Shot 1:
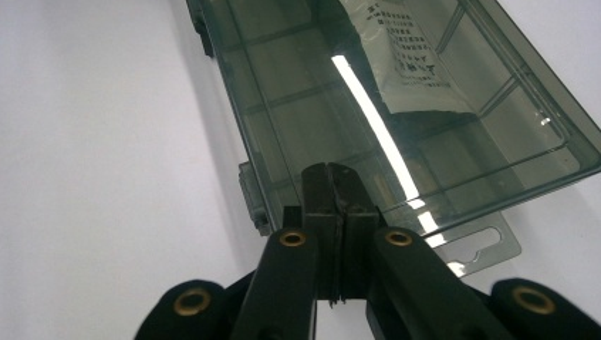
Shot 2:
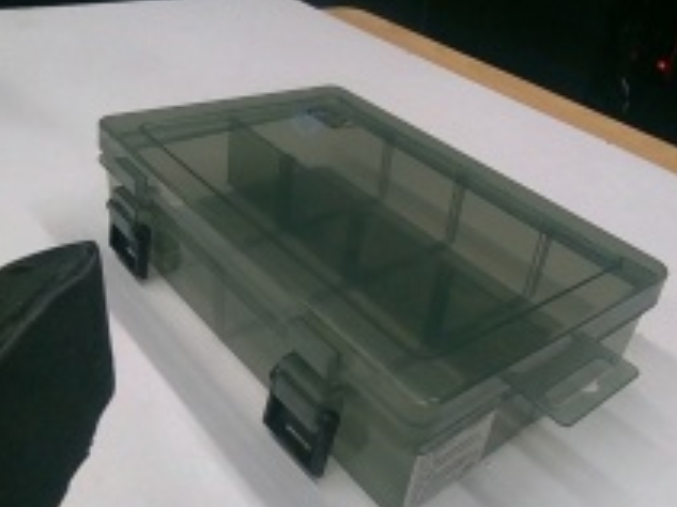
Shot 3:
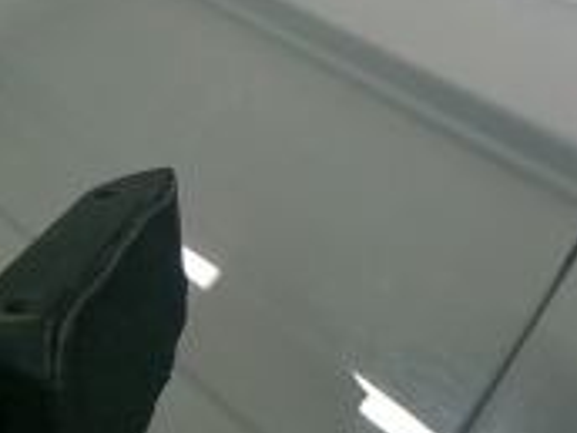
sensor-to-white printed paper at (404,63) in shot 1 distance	16.3 cm.
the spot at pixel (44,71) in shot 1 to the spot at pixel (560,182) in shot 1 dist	27.5 cm.
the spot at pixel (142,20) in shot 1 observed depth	20.5 cm.
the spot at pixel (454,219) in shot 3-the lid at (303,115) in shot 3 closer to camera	The spot at pixel (454,219) in shot 3.
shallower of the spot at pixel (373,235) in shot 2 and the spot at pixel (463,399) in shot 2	The spot at pixel (463,399) in shot 2.
